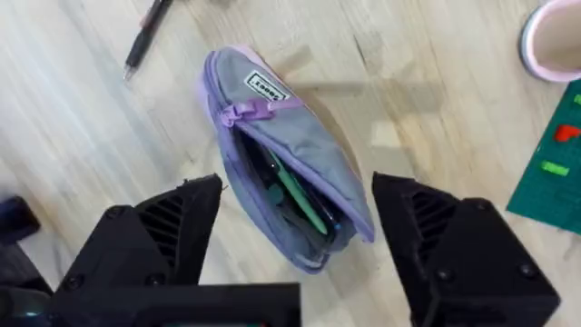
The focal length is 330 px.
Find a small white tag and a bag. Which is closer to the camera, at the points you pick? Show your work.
Small white tag: at (257, 82), depth ≈ 28.9 cm
Bag: at (295, 184), depth ≈ 33.3 cm
Depths: 28.9 < 33.3
Answer: small white tag
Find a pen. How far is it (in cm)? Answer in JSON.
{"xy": [148, 37], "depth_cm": 33.1}
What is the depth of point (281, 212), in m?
0.32
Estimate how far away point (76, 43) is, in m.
0.34
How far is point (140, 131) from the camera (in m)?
0.36
